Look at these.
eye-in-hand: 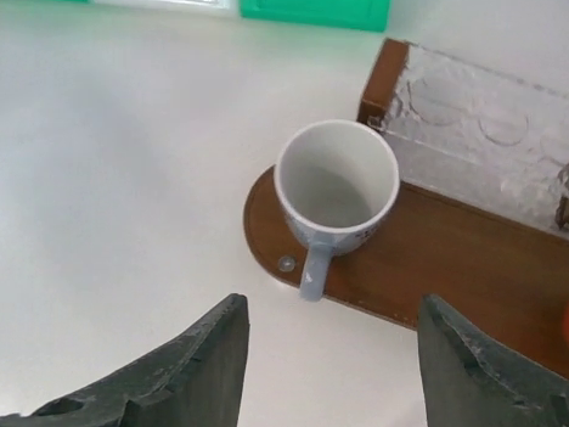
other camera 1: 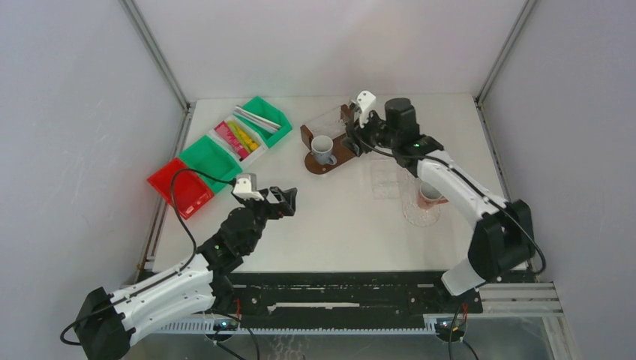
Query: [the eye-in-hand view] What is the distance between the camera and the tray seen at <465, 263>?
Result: 35.6 cm
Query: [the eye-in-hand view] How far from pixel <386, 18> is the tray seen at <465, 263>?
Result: 20.7 cm
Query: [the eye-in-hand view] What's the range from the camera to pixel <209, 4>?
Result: 43.7 cm
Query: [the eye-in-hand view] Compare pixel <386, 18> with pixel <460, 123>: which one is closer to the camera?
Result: pixel <460, 123>
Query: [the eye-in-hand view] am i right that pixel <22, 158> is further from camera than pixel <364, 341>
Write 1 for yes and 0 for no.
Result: 1
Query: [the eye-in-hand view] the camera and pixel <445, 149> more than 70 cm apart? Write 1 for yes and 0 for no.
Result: 0
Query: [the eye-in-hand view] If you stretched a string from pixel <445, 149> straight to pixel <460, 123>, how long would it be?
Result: 2.3 cm
